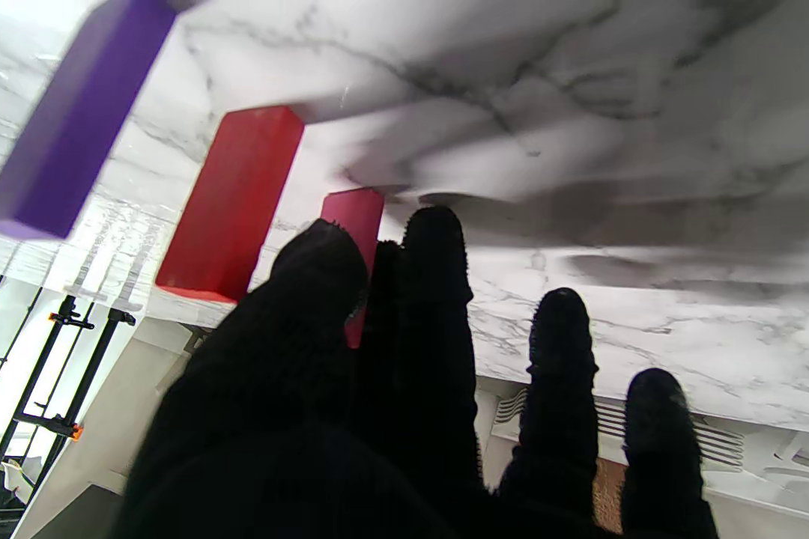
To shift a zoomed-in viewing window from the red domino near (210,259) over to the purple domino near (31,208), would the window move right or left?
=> left
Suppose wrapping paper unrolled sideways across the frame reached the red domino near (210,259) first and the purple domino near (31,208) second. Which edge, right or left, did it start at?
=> right
